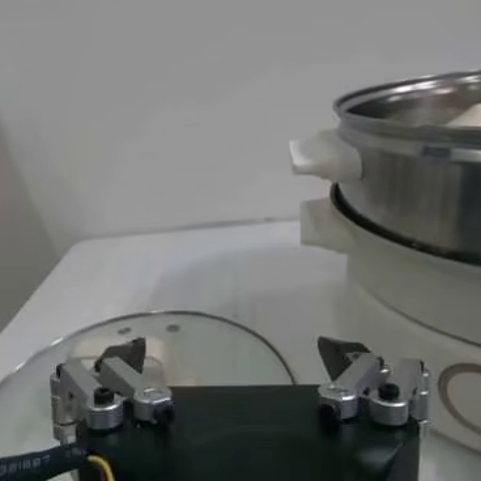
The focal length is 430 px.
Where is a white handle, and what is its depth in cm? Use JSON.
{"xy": [324, 157], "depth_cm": 29.1}
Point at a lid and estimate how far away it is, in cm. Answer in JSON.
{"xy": [204, 350], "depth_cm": 41.5}
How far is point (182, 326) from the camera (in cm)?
45.2
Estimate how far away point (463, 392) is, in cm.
26.6
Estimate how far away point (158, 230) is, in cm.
71.7
